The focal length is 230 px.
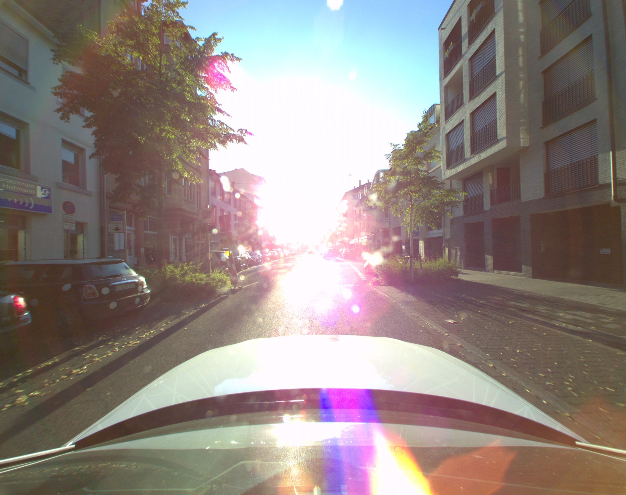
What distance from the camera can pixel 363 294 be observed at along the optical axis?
310 inches

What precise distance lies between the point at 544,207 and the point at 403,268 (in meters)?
6.07

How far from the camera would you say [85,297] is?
442 centimetres

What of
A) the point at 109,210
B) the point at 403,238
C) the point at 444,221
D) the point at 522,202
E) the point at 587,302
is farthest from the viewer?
the point at 403,238

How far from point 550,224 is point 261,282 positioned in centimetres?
1316

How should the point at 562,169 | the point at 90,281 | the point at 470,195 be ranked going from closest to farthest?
the point at 90,281, the point at 562,169, the point at 470,195

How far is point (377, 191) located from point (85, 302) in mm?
8668

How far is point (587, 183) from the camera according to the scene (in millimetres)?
8153

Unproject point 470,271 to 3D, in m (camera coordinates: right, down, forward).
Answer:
(8.93, 1.44, 13.64)

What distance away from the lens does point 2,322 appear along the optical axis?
308 centimetres

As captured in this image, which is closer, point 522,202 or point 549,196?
point 549,196

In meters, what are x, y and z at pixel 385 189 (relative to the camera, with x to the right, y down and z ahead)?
(2.65, -2.17, 9.16)

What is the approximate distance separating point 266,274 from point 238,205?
72.8 ft

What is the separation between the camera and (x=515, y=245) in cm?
1177

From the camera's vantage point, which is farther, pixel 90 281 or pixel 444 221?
pixel 444 221

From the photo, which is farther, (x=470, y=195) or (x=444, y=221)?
(x=444, y=221)

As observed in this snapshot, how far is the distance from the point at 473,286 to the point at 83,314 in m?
11.1

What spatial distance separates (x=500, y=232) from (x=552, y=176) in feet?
12.0

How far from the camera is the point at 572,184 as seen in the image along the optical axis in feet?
28.6

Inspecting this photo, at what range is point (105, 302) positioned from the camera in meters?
4.69

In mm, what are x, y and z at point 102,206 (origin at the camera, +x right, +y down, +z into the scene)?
(-10697, -1954, 11677)

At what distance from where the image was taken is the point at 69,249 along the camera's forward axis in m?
10.9

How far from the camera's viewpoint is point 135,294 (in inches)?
210
